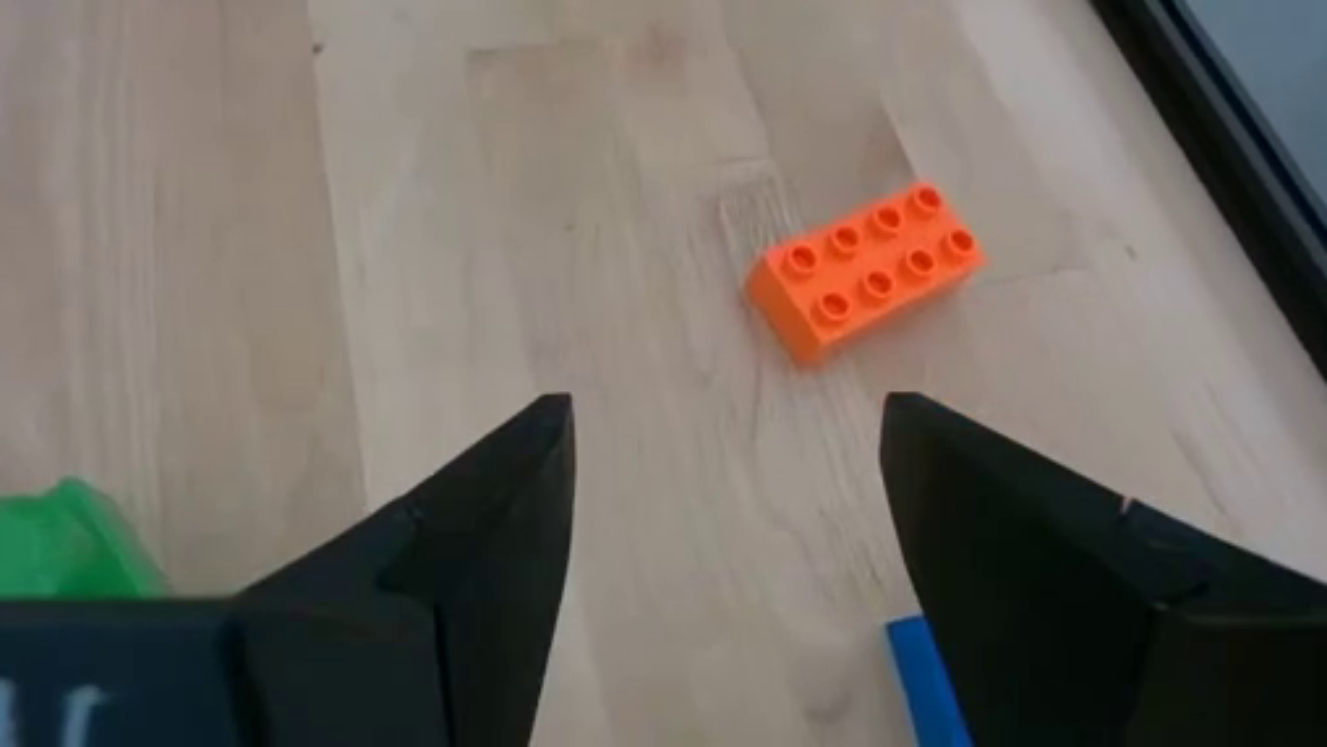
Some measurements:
To guide a person at the camera from the green block at pixel (43,547) to the orange block at pixel (837,278), do I say go right or left?
Answer:
Right
Is a leftward move in the image the correct choice for getting from the orange block at pixel (837,278) to the green block at pixel (43,547)?
Answer:
Yes
